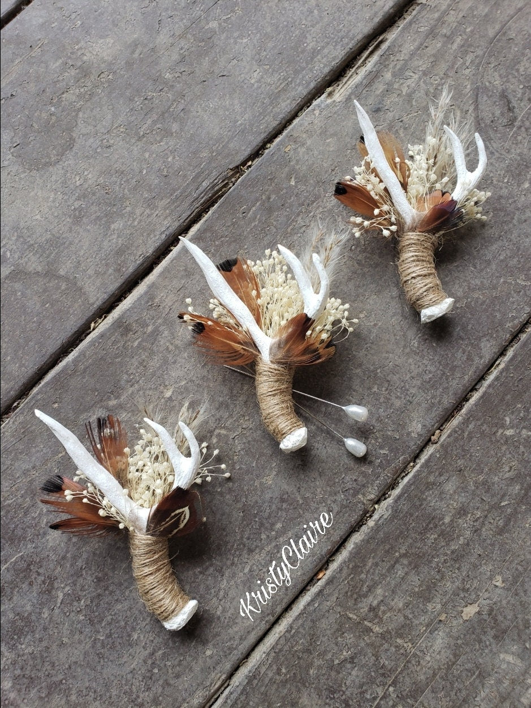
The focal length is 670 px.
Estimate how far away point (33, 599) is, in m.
0.28
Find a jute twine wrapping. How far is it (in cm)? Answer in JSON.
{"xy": [156, 576], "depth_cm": 25.6}
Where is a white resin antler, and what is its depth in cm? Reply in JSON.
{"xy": [111, 483], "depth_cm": 25.3}
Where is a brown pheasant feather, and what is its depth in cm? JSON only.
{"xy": [221, 341], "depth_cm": 26.2}
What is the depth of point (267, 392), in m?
0.26
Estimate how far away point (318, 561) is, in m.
0.26
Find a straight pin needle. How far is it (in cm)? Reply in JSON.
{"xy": [347, 409], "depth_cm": 25.9}
